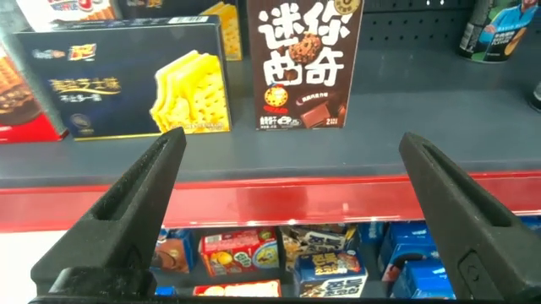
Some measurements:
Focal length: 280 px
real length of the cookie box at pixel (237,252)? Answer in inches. 6.1 in end to end.
